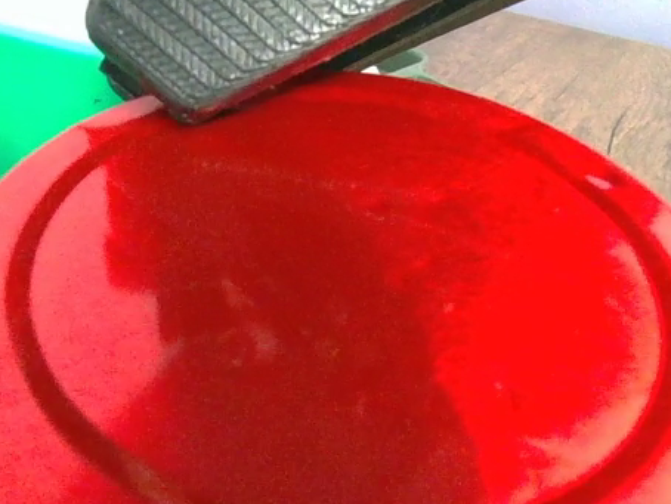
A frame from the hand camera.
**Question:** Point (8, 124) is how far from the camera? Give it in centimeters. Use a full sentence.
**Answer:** The range from the camera to point (8, 124) is 21.1 centimetres.

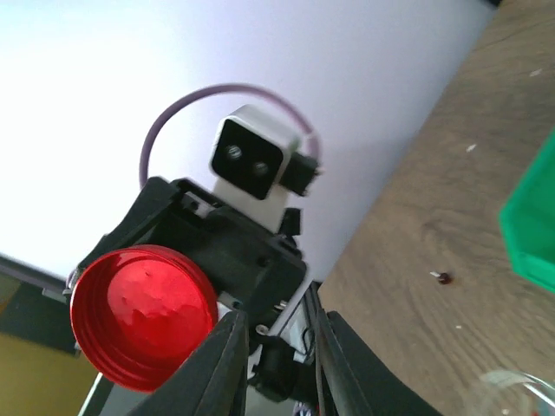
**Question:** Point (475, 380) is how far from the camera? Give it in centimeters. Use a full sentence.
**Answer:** The range from the camera to point (475, 380) is 34.3 centimetres.

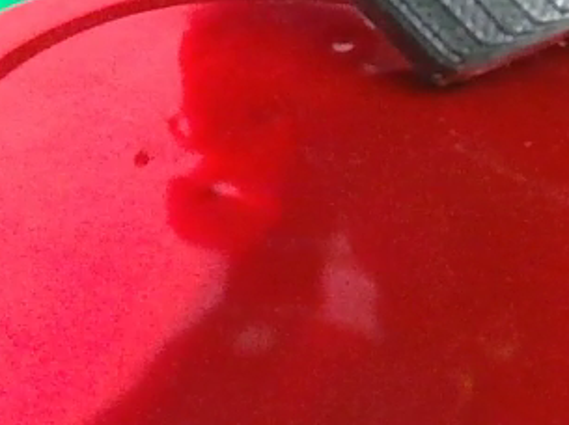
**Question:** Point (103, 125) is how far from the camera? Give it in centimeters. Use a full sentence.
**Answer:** The range from the camera to point (103, 125) is 4.4 centimetres.

